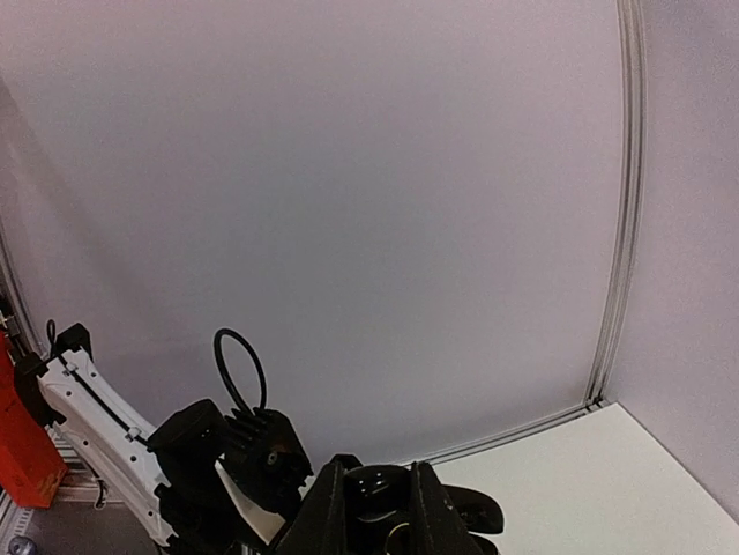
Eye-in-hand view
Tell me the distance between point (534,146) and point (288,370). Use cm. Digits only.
49.7
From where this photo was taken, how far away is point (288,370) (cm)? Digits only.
56.9
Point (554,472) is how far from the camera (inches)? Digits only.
22.4
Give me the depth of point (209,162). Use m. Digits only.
0.445
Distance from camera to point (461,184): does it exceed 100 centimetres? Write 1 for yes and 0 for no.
0
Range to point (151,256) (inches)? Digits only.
18.4
